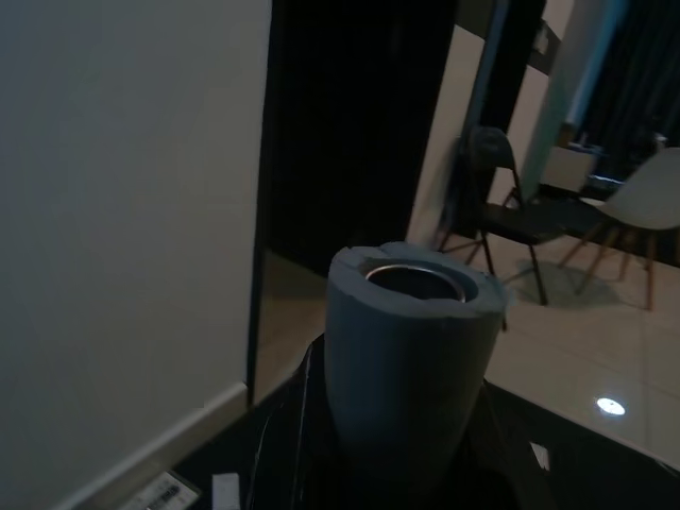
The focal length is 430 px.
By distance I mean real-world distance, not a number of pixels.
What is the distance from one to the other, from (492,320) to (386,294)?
16 millimetres

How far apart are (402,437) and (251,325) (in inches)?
34.42

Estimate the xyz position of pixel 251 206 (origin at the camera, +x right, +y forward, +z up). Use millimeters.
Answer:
(-161, 773, 83)

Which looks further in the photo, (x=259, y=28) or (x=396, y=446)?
(x=259, y=28)

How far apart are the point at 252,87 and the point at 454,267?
667 mm

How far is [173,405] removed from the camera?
0.79 metres

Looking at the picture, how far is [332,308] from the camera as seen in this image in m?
0.07

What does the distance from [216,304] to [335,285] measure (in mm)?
769

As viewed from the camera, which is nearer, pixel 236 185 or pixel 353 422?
pixel 353 422

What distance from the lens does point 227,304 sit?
81.8cm

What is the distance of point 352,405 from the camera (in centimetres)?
6.3

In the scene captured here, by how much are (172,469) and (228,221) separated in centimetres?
50.2

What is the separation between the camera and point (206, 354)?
2.695 ft

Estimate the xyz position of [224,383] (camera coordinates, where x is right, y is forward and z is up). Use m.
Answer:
(-0.245, 0.905, -0.276)

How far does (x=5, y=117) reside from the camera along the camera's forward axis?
0.42 meters

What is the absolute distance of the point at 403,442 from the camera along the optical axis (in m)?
0.06

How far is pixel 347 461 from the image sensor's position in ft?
0.21

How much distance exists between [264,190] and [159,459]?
21.13 inches

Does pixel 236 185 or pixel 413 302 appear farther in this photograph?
pixel 236 185

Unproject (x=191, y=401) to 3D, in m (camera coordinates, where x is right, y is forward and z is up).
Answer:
(-0.291, 0.834, -0.290)

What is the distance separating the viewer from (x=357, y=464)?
0.06 m
